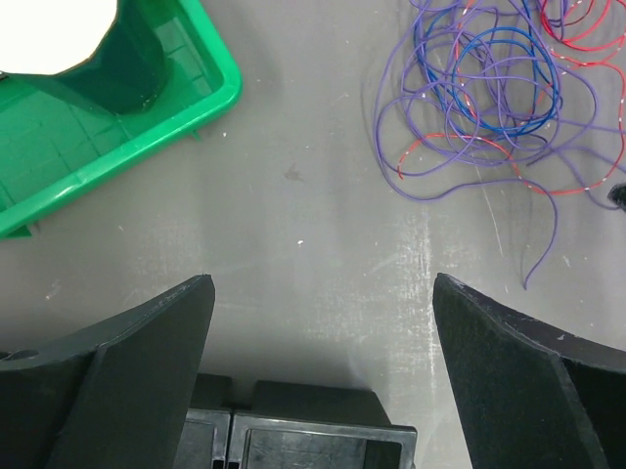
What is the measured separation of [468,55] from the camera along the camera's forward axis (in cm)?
32.4

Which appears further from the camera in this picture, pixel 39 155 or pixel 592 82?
pixel 592 82

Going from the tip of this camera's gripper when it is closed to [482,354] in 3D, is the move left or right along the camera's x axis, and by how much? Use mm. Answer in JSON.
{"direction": "right", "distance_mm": 43}

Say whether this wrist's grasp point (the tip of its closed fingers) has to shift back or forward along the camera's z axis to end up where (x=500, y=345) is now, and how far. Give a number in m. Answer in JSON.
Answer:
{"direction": "back", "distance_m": 0.058}

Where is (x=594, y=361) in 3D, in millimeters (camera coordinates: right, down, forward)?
(48, 22, 66)

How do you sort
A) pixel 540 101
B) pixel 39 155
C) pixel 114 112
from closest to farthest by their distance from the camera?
1. pixel 114 112
2. pixel 39 155
3. pixel 540 101

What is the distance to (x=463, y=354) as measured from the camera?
0.380 ft

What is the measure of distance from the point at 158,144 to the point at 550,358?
0.244m

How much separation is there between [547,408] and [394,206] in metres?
0.257

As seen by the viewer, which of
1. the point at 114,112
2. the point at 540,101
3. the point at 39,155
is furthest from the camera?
the point at 540,101

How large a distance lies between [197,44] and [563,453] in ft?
1.045

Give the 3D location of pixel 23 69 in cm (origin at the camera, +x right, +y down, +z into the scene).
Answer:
(-14.5, -8.2, 18.7)

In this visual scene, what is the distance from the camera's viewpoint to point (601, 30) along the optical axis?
332mm

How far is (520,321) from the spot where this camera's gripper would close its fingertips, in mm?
74

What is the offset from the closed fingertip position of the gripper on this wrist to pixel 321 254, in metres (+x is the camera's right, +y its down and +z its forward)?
(0.002, -0.003, 0.169)

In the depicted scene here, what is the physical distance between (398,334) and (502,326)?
0.800ft

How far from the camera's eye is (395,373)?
326mm

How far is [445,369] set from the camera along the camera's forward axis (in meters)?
0.329

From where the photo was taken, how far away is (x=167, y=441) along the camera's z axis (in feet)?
0.353

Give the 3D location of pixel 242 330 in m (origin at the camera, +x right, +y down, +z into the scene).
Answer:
(-0.063, 0.079, 0.315)

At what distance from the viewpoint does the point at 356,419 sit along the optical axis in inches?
10.31

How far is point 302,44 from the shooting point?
31.2cm

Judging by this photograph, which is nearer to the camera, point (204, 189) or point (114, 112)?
point (114, 112)

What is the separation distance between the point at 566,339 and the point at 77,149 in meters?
0.338

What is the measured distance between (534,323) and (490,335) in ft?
0.035

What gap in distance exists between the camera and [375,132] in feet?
1.048

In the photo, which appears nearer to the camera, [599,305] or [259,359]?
[259,359]
